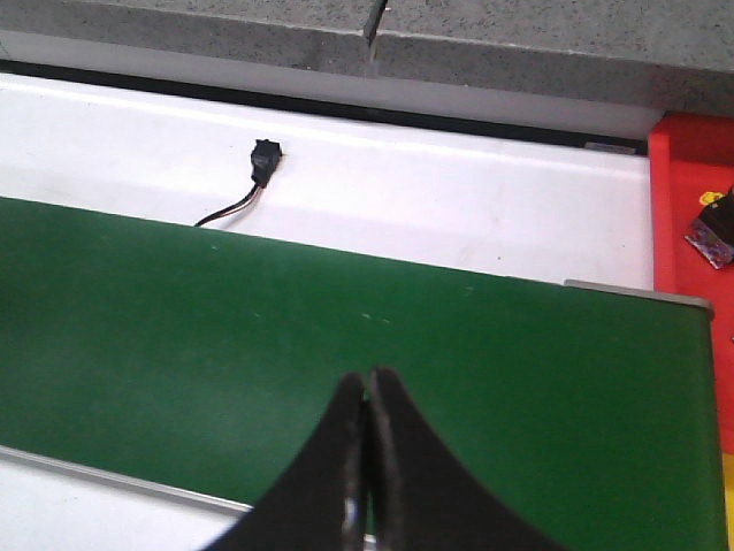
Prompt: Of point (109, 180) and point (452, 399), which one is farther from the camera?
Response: point (109, 180)

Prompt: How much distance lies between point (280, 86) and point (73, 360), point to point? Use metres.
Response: 0.285

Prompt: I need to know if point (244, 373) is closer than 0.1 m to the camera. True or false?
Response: false

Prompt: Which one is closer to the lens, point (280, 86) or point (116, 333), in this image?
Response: point (116, 333)

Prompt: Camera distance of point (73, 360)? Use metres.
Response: 0.314

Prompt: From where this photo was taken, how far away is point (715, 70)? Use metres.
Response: 0.364

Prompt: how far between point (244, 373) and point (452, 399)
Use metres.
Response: 0.111

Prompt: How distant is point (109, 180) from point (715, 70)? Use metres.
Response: 0.450

